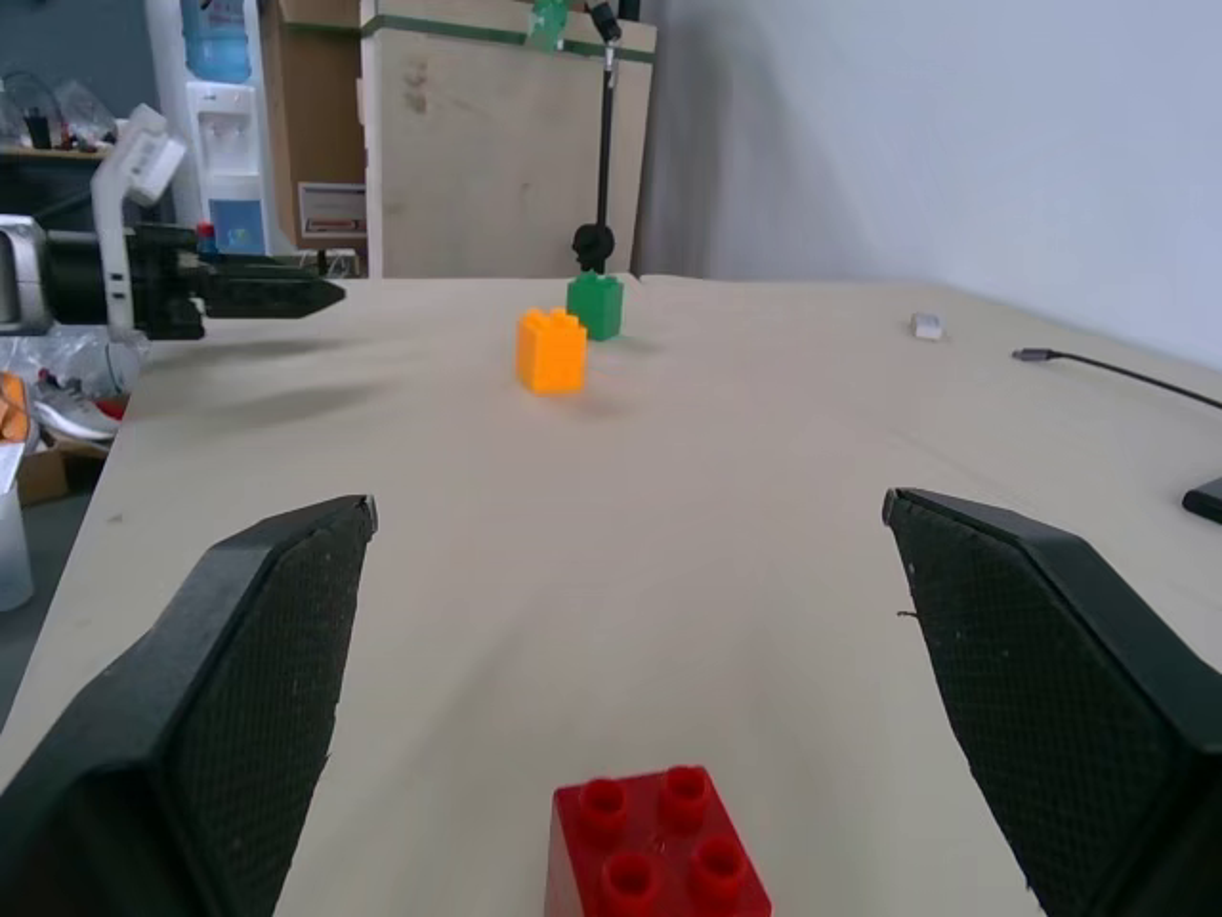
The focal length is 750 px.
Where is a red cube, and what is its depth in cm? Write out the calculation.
Location: (657, 860)
Edges: (552, 841), (741, 841)
Span in the image = 741 - 552 = 189 px
Actual span: about 3.5 cm
Distance from the camera = focal length * actual span / span in the image = 750 * 3.5 / 189 = 13.9 cm
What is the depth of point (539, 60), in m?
1.047
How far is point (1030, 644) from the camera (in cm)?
7.1
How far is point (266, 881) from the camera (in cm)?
6.7
